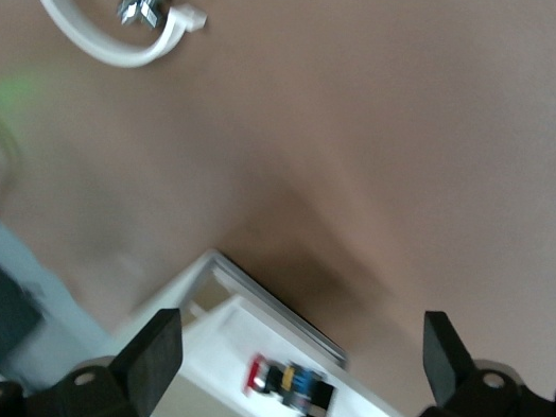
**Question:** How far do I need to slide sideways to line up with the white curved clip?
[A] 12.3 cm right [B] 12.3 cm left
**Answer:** [B] 12.3 cm left

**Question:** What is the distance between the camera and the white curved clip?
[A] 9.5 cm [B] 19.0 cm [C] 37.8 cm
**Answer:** [C] 37.8 cm

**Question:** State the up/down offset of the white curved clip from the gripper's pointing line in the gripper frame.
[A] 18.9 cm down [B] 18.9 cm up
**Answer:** [B] 18.9 cm up

